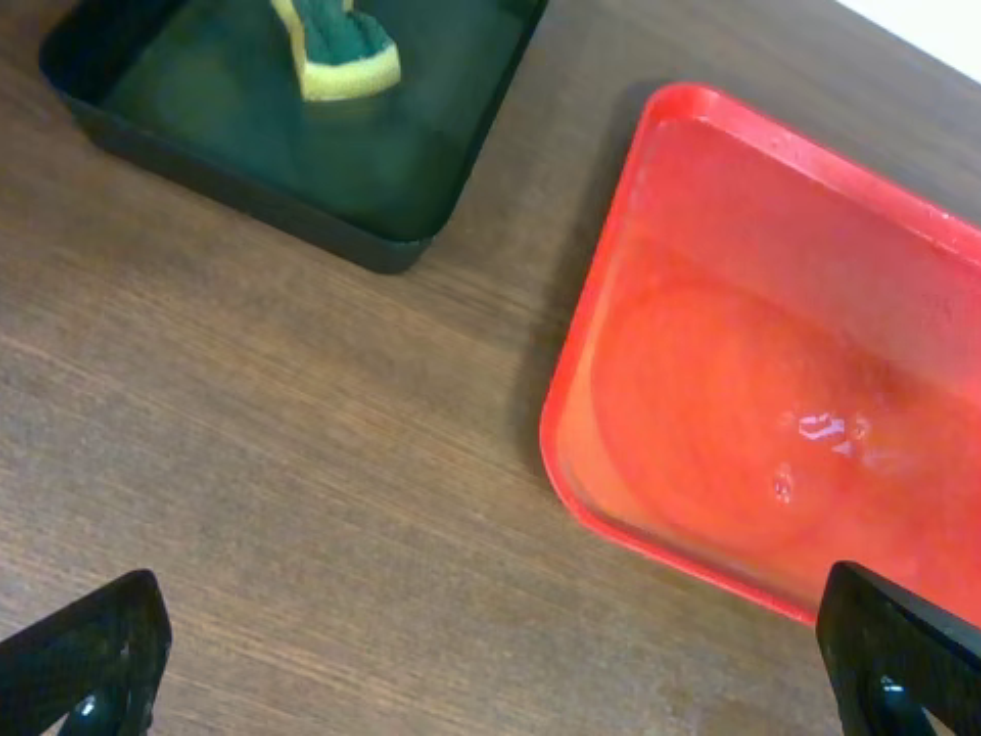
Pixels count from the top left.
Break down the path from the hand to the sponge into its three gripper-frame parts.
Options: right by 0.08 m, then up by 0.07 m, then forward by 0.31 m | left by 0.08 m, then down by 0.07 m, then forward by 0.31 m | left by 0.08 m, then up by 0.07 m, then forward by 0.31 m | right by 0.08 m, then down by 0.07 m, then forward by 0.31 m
left by 0.08 m, then up by 0.07 m, then forward by 0.31 m
